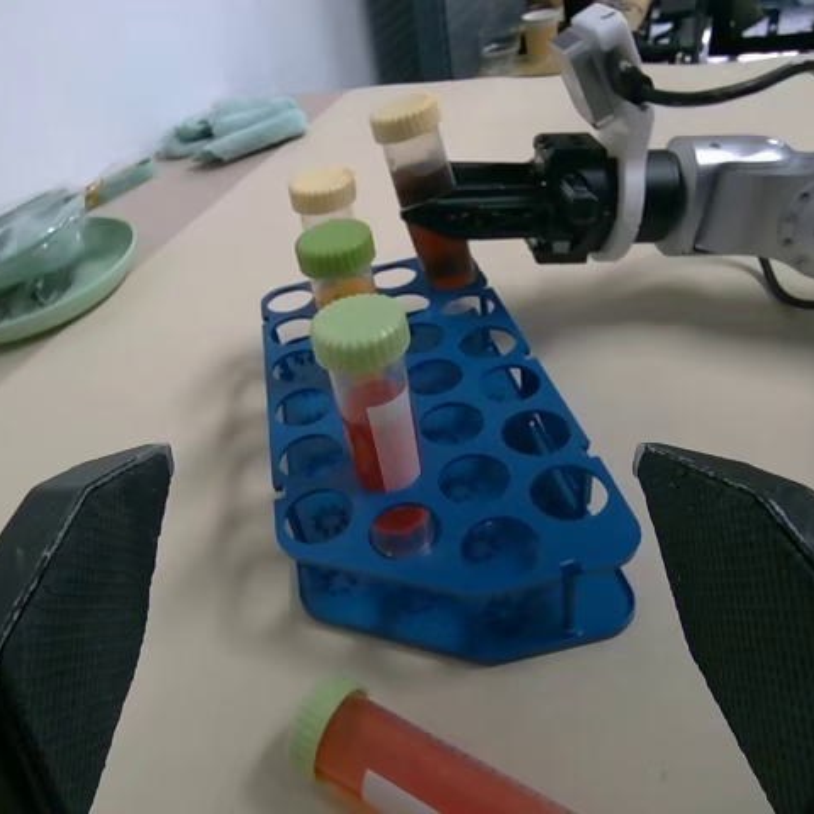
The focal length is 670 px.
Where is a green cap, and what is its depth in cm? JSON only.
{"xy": [363, 331], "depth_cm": 22.0}
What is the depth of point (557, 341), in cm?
37.8
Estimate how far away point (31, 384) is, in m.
0.463
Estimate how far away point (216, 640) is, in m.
0.273
